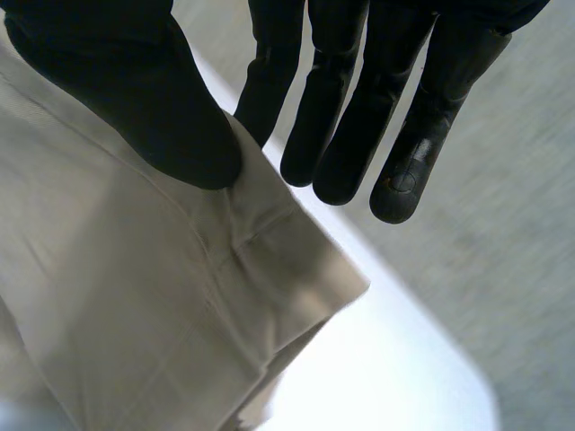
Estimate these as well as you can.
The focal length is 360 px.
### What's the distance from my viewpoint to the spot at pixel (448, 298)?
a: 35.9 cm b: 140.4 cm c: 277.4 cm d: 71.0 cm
d

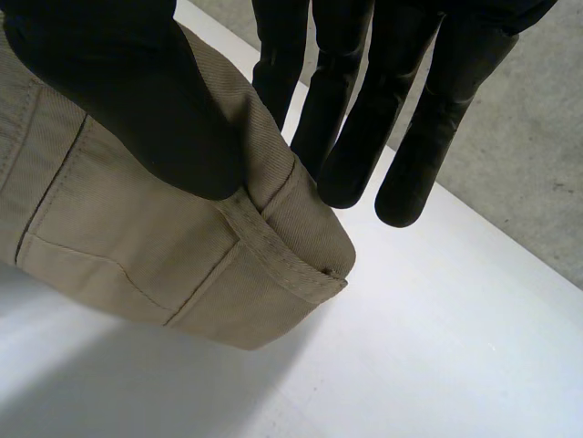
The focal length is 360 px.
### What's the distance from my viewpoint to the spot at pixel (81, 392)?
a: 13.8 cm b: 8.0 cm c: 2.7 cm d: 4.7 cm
a

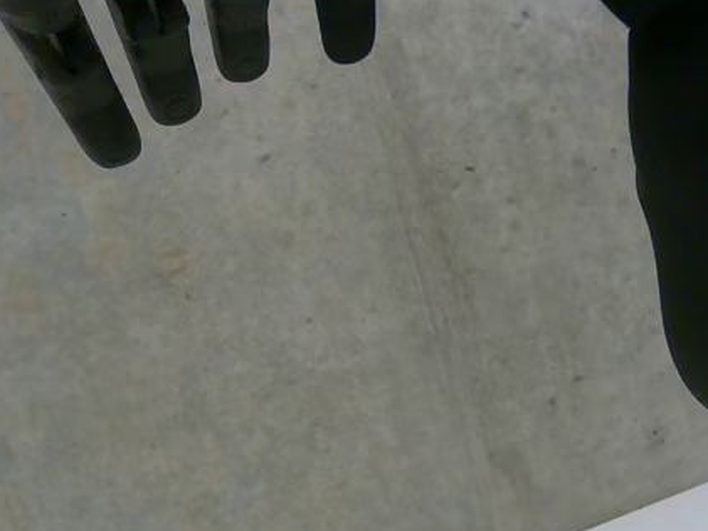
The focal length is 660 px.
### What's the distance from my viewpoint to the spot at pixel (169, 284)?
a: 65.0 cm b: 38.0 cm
a

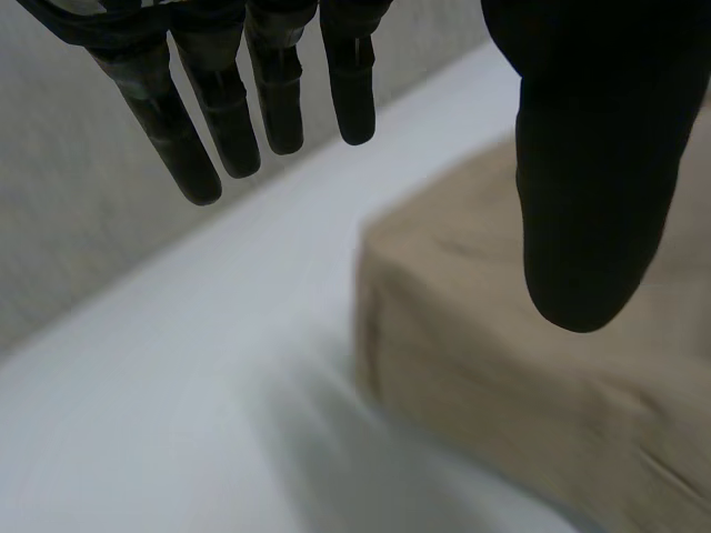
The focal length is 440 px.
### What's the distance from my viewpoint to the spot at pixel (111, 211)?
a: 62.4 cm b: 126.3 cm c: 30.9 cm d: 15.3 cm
a

